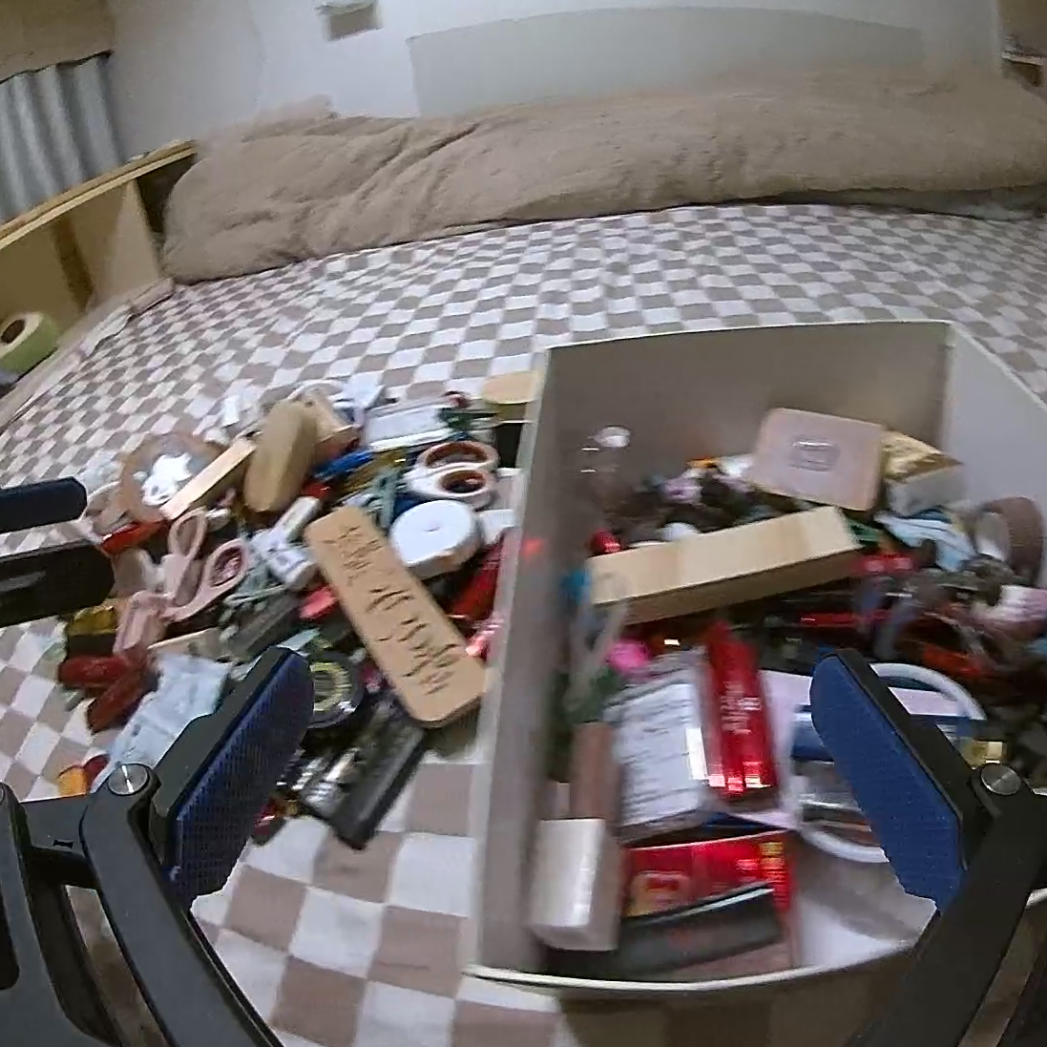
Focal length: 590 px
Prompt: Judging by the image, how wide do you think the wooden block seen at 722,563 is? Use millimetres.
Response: 35

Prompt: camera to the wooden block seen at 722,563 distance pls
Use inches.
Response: 10.0

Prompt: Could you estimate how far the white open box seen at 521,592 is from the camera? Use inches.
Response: 7.9

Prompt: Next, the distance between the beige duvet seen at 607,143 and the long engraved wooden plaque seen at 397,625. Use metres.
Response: 0.893

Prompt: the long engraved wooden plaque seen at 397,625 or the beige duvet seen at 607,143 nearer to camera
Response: long engraved wooden plaque

